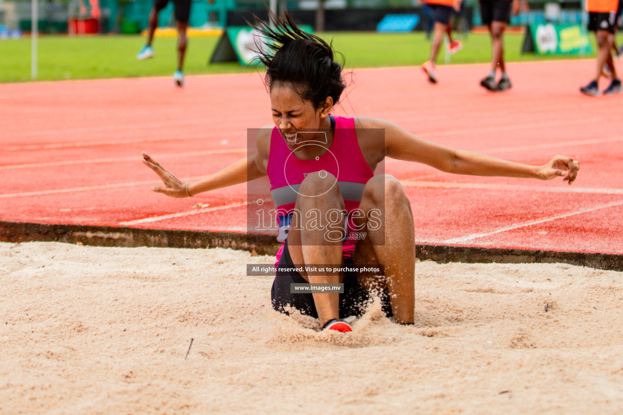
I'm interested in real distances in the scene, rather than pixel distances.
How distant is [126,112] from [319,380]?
7151 millimetres

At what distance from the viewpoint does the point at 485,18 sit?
1072 centimetres

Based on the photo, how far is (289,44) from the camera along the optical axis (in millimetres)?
2455

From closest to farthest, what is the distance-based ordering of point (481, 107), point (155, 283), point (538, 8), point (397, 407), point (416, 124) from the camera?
point (397, 407), point (155, 283), point (416, 124), point (481, 107), point (538, 8)

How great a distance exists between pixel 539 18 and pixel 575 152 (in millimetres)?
48570

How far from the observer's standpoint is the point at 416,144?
8.55 feet

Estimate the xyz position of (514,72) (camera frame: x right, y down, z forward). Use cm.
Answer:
(360, -240, 1466)

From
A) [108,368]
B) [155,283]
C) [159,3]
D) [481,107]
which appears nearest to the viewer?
[108,368]

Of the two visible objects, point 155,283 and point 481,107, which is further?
point 481,107

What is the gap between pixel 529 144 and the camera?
626cm

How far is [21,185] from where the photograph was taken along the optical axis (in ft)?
16.3

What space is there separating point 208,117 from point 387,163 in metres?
3.29

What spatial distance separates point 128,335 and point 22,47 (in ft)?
79.3

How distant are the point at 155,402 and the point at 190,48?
24230 mm

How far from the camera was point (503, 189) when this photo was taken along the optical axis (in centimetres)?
470

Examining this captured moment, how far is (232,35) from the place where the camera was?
16.5 m

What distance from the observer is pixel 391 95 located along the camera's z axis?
34.7 ft

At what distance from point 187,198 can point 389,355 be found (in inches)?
102

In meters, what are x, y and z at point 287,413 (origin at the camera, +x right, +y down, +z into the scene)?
(-0.06, 0.48, 1.92)

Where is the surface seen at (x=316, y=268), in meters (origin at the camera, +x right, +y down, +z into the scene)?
(0.01, 0.18, 2.45)

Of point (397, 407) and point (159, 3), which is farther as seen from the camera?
point (159, 3)

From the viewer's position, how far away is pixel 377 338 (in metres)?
2.42
